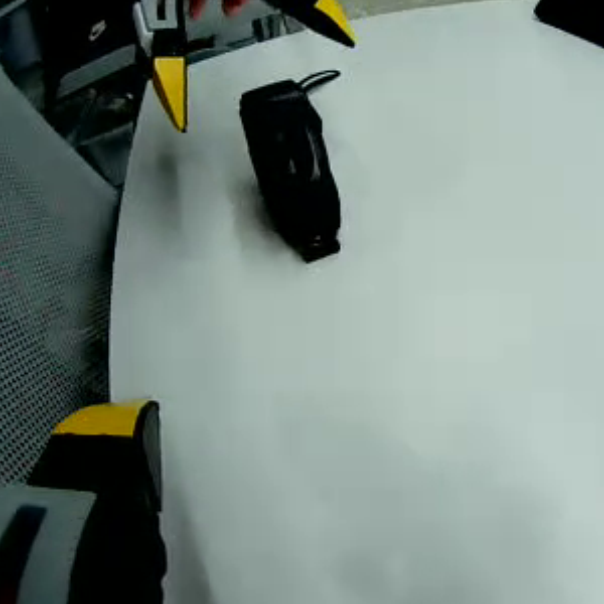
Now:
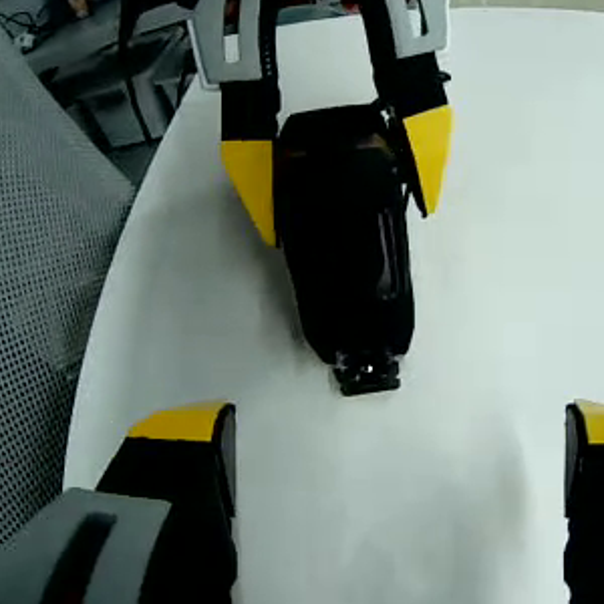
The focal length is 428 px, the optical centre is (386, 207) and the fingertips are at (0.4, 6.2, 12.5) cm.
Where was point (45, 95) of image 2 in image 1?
[41, 121]
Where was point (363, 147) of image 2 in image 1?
[286, 97]
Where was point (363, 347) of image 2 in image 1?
[311, 230]
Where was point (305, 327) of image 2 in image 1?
[270, 216]
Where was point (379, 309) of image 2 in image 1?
[314, 195]
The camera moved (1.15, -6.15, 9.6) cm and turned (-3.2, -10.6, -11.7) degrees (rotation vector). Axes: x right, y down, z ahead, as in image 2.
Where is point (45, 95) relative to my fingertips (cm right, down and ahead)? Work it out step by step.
In image 1: (41, 121)
Lens distortion: large, but it has little effect on this depth
Without the rotation = (41, 121) rotated by (3.2, 10.6, 11.7) degrees = (175, 53)
Shift in x = 175 − 45 = 130 px
Pixels from centre = 175 − 386 = -211 px
Depth = (focal length × move right − pixels from centre × move ahead) / shift = (428 × 1.15 − (-211) × 9.6) / 130 = (492.2 − (-2025.6)) / 130 = 2517.8 / 130 = 19.4 cm
Right of the camera ≈ -21.0 cm
Down from the camera ≈ -6.9 cm
From the fingertips = (right, down, depth) − fingertips = (-21.0, -6.9, 19.4) − (0.4, 6.2, 12.5) = (-21.4, -13.1, 6.9) cm
Would the fingertips close on that exact spot? no
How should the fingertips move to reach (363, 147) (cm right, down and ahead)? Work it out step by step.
In image 1: (286, 97)
Lens distortion: too large to triangulate
Depth ≈ 14.2 cm
Right of the camera = (x − centre x) × depth / focal length = (363 − 386) × 14.2 / 428 = -0.8 cm
Down from the camera = (y − centre y) × depth / focal length = (147 − 207) × 14.2 / 428 = -2.0 cm
From the fingertips = (right, down, depth) − fingertips = (-0.8, -2.0, 14.2) − (0.4, 6.2, 12.5) = (-1.2, -8.2, 1.7) cm
Would the fingertips close on that exact spot? no
